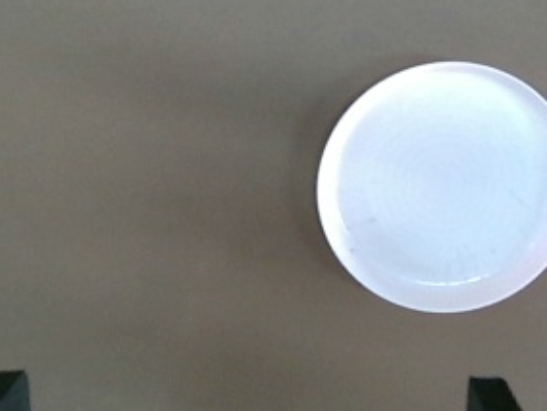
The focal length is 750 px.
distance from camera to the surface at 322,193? Depth: 53.5 cm.
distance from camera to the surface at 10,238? Depth: 58.1 cm.
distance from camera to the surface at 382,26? Depth: 51.2 cm.
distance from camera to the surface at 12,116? Depth: 55.1 cm.
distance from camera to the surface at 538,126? Depth: 51.4 cm.
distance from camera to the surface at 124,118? Depth: 54.6 cm.
